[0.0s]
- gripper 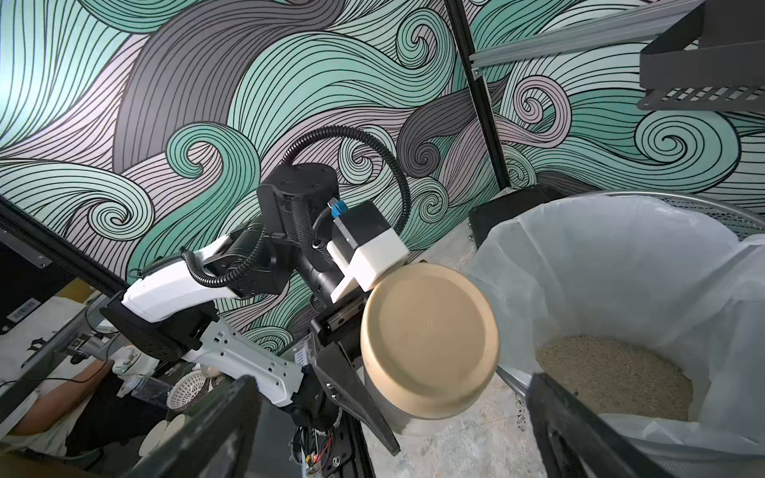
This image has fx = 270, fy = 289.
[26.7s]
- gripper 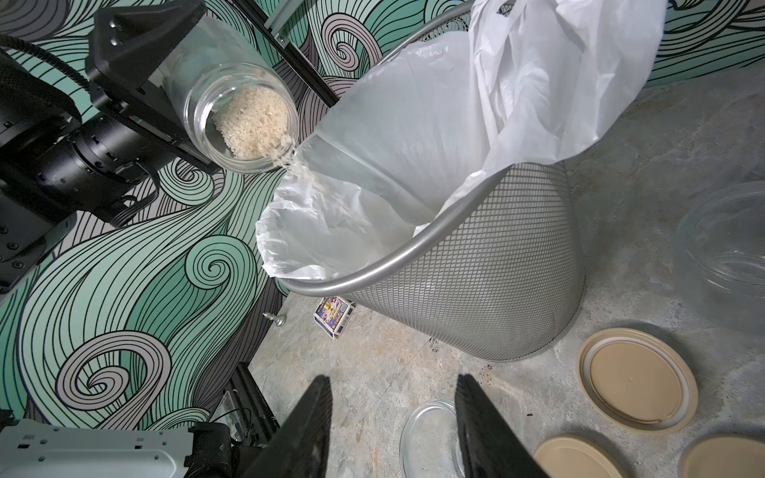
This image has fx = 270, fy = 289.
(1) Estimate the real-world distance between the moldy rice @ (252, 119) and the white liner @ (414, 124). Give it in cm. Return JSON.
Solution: {"result_cm": 19.1}
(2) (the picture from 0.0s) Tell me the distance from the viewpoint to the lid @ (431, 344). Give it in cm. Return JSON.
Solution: {"result_cm": 14.5}
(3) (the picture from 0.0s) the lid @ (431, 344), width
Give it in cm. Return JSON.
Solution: {"result_cm": 7.8}
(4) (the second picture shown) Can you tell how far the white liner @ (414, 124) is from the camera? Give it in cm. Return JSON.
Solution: {"result_cm": 33.6}
